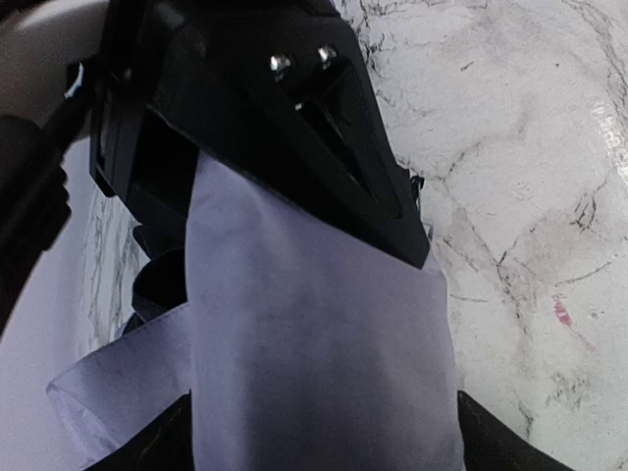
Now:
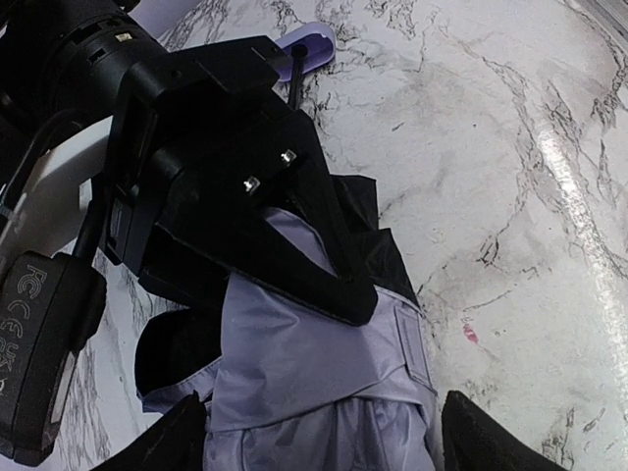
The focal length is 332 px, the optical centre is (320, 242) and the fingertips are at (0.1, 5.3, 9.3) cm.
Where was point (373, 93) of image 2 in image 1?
[434, 32]
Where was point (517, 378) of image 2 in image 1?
[613, 372]
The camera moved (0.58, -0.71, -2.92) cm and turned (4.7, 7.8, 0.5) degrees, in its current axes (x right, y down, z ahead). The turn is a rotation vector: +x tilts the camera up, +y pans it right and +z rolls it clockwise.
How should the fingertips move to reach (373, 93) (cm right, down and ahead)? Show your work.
Match in image 1: (434, 32)
Lens distortion: too large to triangulate
Estimated depth: about 18.5 cm
Right of the camera: about 3.2 cm
Down from the camera: about -9.0 cm
From the fingertips = (right, down, depth) - fingertips = (3.2, -9.0, 18.5) - (0.1, 5.3, 9.3) = (3.1, -14.3, 9.2) cm
If I closed now, would that point be between the fingertips? no
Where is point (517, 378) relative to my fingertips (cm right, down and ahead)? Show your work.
Match in image 1: (613, 372)
Lens distortion: too large to triangulate
Estimated depth: about 11.2 cm
Right of the camera: about 8.1 cm
Down from the camera: about 5.6 cm
From the fingertips = (right, down, depth) - fingertips = (8.1, 5.6, 11.2) - (0.1, 5.3, 9.3) = (8.0, 0.3, 1.9) cm
If I closed now, would that point be between the fingertips? no
